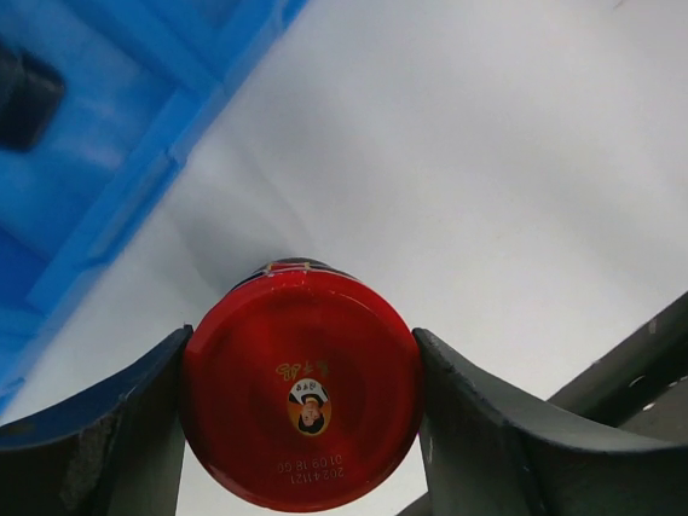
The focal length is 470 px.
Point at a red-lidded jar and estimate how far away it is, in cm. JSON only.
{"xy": [301, 398], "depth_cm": 12.1}
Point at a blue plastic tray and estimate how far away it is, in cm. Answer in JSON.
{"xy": [22, 228], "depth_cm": 27.4}
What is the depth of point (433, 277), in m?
0.284
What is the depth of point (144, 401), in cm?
9.6
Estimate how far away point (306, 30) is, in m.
0.266
